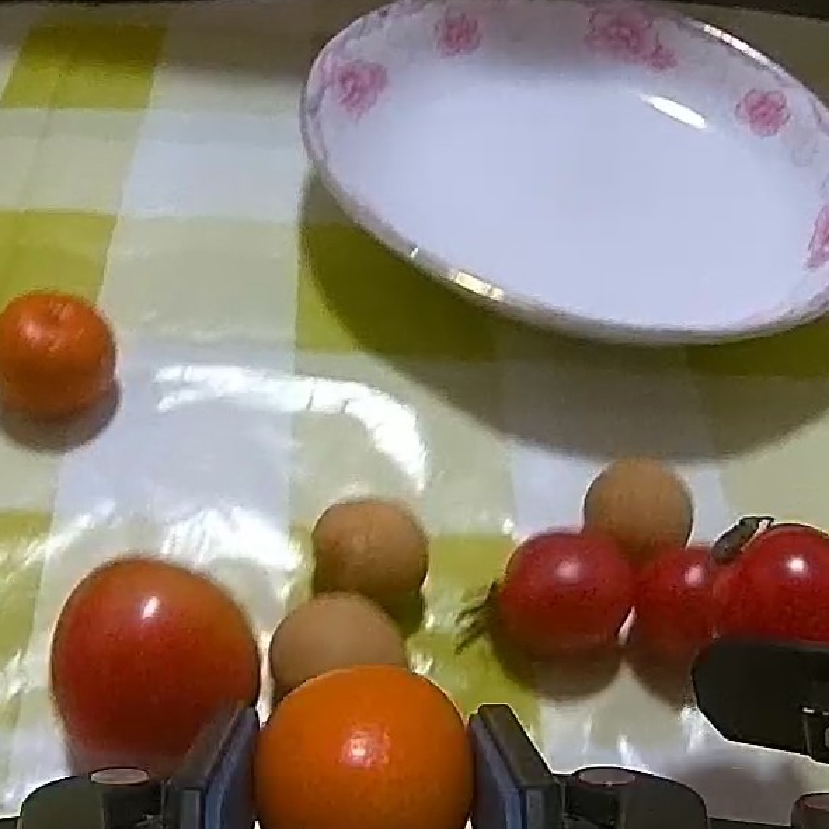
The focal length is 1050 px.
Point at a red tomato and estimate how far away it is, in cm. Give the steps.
Position in the image: (150, 645)
Edge pixels: (61, 726), (226, 593)
Size in the image = sqrt((226 - 61)**2 + (726 - 593)**2) = 212 px
True size ~ 3.9 cm
Depth = focal length * true size / size in the image = 1050 * 3.9 / 212 = 19.3 cm
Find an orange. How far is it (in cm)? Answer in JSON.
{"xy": [361, 759], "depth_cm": 13.2}
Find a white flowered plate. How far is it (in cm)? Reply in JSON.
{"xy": [595, 164], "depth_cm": 33.0}
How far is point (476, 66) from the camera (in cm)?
34.8
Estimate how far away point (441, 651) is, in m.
0.23
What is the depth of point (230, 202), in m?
0.31
